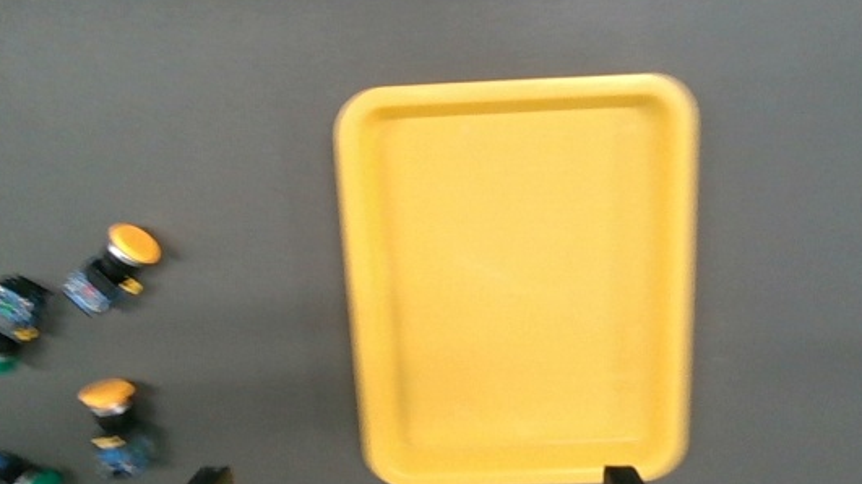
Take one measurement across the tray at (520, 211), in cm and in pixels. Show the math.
Physical size ≈ 26.8 cm
Edges: (348, 290), (692, 275)
Size in pixels = sqrt((692 - 348)^2 + (290 - 275)^2) = 344 px
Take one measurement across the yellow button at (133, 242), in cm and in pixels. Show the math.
Physical size ≈ 4.4 cm
Edges: (112, 226), (158, 261)
Size in pixels = sqrt((158 - 112)^2 + (261 - 226)^2) = 58 px
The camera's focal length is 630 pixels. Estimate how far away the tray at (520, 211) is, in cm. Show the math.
Distance = focal length * physical size / size in pixels = 630 * 26.8 / 344 = 49.1 cm
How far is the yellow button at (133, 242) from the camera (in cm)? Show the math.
Distance = focal length * physical size / size in pixels = 630 * 4.4 / 58 = 47.8 cm
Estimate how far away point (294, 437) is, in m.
0.562
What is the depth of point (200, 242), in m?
0.523
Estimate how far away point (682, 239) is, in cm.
47.9
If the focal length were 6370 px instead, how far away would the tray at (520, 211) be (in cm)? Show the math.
Distance = focal length * physical size / size in pixels = 6370 * 26.8 / 344 = 496.3 cm
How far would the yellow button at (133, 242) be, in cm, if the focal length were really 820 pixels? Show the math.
Distance = focal length * physical size / size in pixels = 820 * 4.4 / 58 = 62.2 cm
